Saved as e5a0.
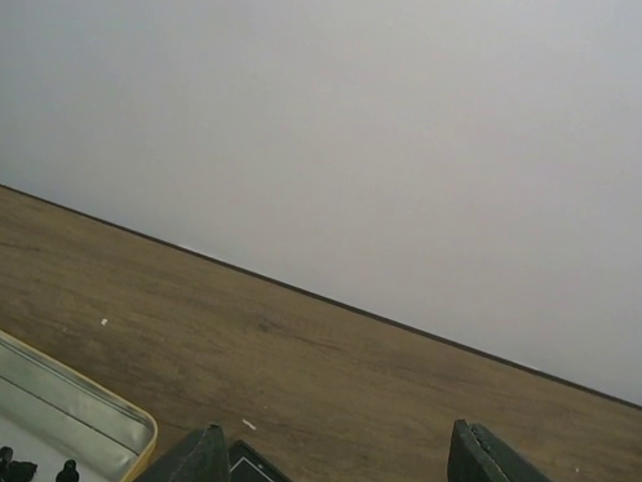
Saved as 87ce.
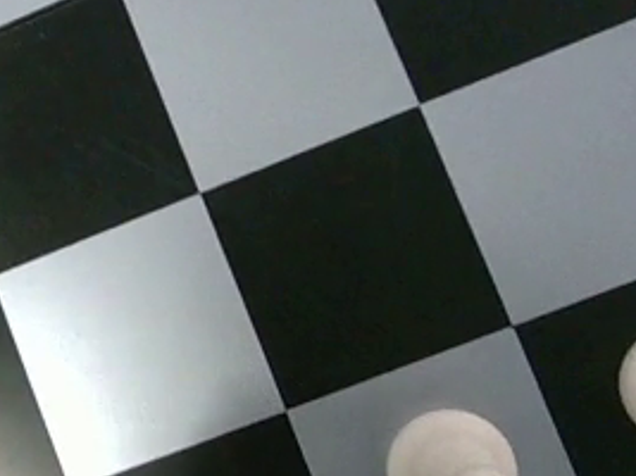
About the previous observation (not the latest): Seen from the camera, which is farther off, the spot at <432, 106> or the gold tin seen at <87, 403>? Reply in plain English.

It would be the spot at <432, 106>.

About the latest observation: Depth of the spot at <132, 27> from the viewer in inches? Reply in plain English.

Close to 5.0 in.

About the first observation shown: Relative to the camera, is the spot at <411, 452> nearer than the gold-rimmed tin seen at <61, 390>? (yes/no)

no

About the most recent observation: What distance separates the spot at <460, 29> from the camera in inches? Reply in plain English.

It's roughly 5.1 in from the lens.

